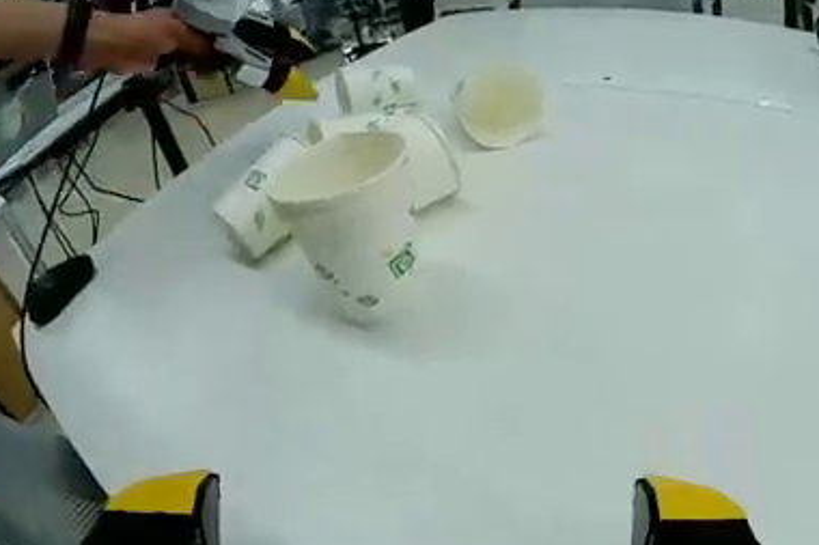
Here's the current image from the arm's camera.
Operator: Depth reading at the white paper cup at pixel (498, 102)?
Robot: About 37.8 cm
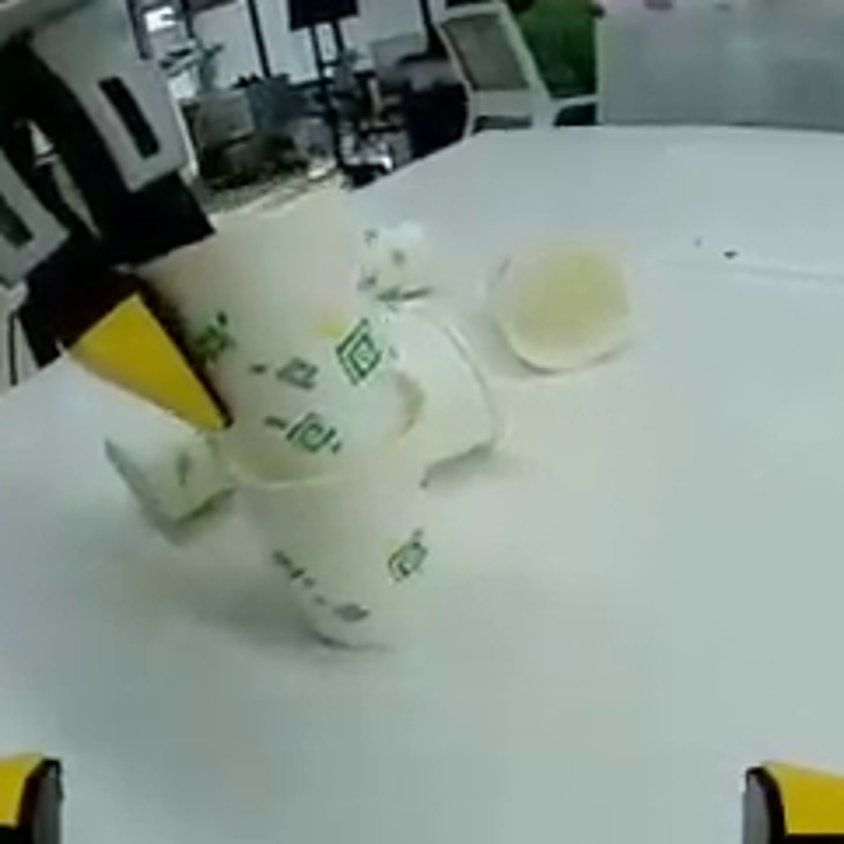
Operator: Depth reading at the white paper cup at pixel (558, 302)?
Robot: About 40.8 cm
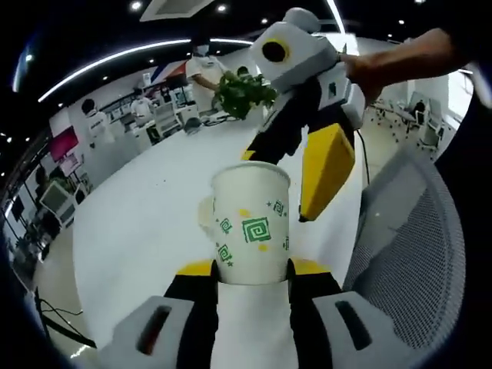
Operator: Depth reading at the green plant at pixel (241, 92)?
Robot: About 69.6 cm
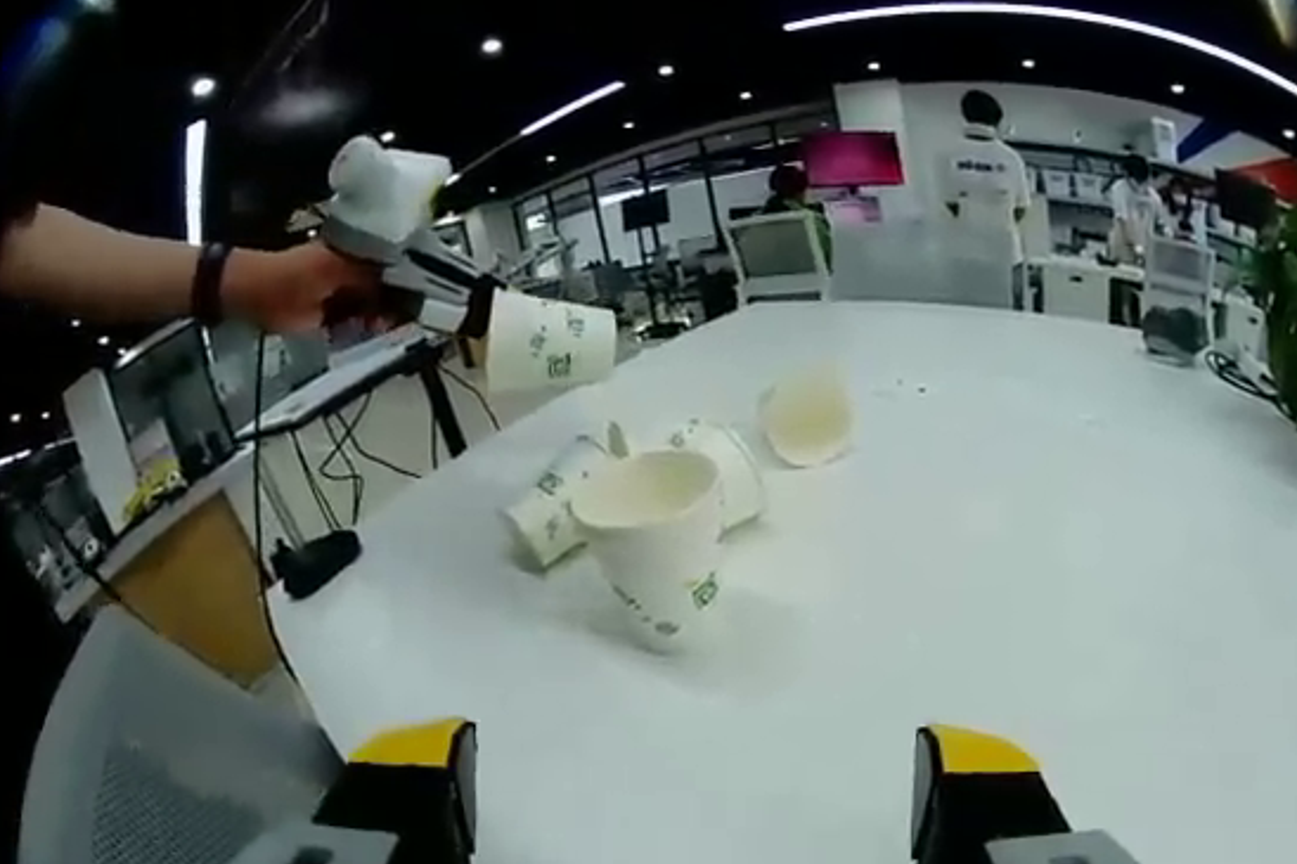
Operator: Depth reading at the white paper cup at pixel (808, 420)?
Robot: About 40.7 cm
